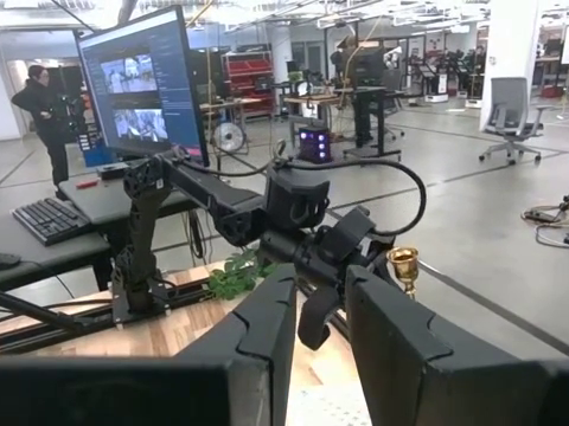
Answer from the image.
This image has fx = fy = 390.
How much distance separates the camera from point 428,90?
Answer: Roughly 226.4 inches.
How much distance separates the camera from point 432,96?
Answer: Roughly 226.1 inches.
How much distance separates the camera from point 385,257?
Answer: Roughly 17.8 inches.
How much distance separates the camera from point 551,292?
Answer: Roughly 84.6 inches.
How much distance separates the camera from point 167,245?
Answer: Roughly 123.4 inches.
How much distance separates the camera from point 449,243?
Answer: Roughly 109.9 inches.
